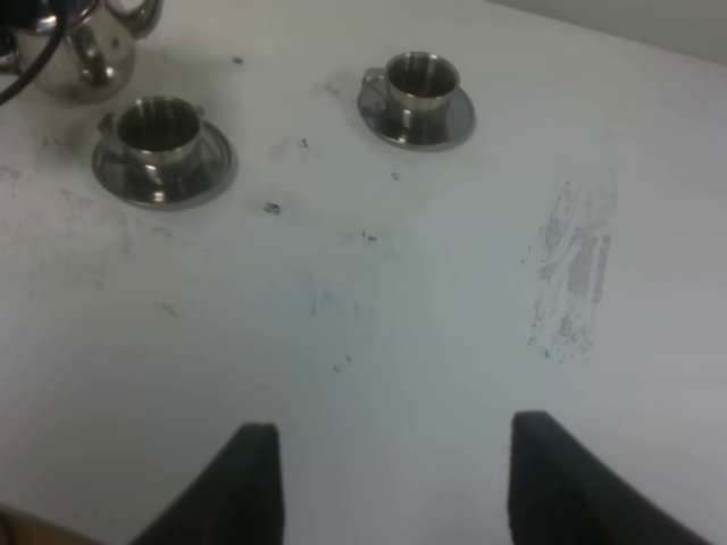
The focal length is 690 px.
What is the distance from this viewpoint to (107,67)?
0.470m

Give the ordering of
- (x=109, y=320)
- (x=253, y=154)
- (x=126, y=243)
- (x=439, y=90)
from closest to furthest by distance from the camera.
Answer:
(x=109, y=320) → (x=126, y=243) → (x=253, y=154) → (x=439, y=90)

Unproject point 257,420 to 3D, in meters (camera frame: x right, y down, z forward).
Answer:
(-0.059, 0.080, 0.379)

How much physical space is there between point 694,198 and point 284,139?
315mm

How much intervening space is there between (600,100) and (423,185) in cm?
20.2

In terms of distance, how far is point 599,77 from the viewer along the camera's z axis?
62.1cm

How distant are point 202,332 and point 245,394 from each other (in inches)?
1.95

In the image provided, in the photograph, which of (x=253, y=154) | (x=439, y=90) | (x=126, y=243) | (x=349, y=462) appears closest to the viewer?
(x=349, y=462)

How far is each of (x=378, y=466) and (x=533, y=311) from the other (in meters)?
0.148

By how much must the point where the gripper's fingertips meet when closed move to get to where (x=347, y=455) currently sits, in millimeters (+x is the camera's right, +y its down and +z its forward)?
(-13, 68, 253)

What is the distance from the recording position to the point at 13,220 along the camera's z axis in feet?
1.466

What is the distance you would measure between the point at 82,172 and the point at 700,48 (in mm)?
565

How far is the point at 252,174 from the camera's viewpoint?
49.7 cm

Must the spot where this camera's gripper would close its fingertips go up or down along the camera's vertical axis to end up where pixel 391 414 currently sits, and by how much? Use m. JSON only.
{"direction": "down", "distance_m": 0.050}

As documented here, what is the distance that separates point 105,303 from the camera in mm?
415

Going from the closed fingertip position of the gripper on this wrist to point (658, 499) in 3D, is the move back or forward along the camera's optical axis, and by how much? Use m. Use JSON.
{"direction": "back", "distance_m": 0.018}

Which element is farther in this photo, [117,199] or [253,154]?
[253,154]

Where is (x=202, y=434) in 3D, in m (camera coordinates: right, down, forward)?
(-0.087, 0.086, 0.371)

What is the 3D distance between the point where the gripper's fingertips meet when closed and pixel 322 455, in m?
0.261

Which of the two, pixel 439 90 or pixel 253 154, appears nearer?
pixel 253 154

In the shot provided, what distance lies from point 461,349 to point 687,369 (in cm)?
14.1

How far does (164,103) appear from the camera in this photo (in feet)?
1.564

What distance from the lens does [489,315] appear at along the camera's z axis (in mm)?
441

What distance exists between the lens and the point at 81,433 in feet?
1.196

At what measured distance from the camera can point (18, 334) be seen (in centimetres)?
39.6

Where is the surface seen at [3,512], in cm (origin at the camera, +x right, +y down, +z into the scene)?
(-17.2, 11.4, 33.1)

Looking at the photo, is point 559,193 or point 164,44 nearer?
point 559,193
